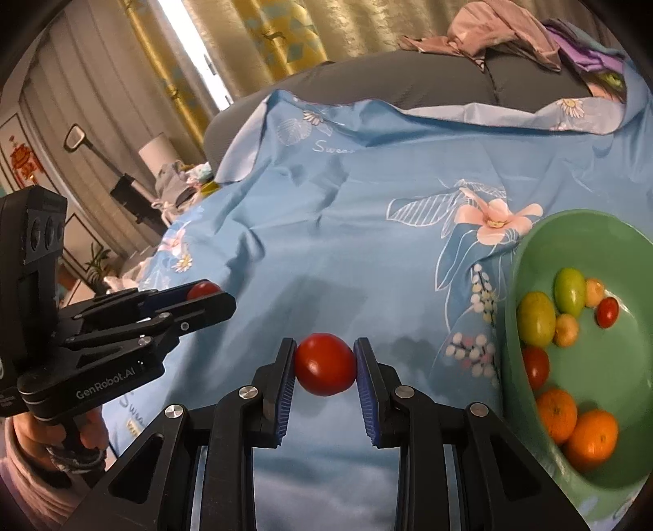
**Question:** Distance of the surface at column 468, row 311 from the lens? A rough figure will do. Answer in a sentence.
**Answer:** The camera is separated from the surface at column 468, row 311 by 16 centimeters.

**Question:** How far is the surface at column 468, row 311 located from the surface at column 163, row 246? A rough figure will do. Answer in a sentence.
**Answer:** distance from the surface at column 468, row 311 to the surface at column 163, row 246 is roughly 55 centimeters

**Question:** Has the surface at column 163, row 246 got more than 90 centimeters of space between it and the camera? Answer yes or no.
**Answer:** no

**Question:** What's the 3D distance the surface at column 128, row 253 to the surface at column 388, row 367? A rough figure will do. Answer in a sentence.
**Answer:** A straight line from the surface at column 128, row 253 to the surface at column 388, row 367 would be 247 centimeters long.

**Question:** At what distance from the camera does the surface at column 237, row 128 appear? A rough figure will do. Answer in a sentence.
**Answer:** The z-distance from the camera to the surface at column 237, row 128 is 53 centimeters.

